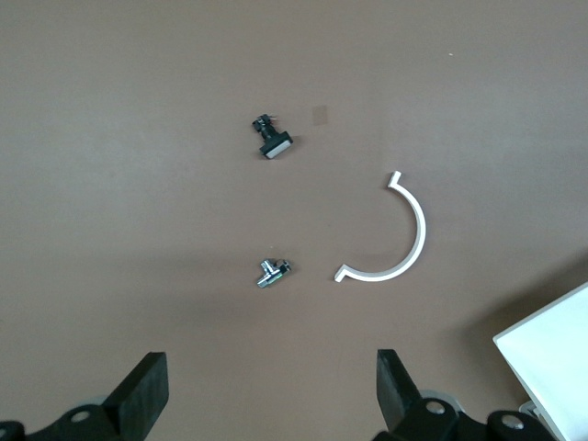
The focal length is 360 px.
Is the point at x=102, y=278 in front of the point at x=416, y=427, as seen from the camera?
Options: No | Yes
No
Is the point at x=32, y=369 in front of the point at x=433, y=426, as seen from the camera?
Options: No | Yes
No
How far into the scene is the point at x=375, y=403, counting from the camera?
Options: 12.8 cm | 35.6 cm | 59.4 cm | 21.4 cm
59.4 cm
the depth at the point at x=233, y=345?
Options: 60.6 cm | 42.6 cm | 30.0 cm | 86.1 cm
60.6 cm
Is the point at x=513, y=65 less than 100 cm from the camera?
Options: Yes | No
Yes
